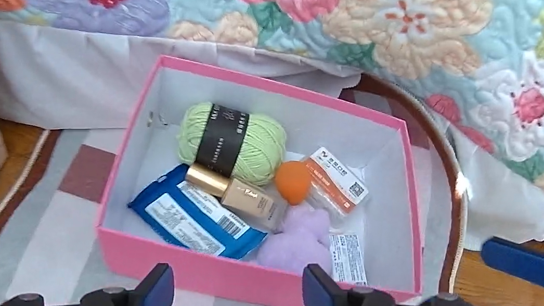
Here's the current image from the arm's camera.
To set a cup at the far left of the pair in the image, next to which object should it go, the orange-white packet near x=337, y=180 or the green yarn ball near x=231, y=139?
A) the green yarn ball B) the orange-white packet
A)
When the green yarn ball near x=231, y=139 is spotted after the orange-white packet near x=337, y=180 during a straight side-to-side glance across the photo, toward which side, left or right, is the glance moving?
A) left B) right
A)
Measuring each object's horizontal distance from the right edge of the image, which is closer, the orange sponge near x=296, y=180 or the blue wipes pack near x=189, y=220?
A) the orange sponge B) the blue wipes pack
A)
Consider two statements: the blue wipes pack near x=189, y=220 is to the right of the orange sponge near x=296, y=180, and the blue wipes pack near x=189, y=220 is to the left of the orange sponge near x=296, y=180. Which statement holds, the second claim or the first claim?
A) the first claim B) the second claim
B)
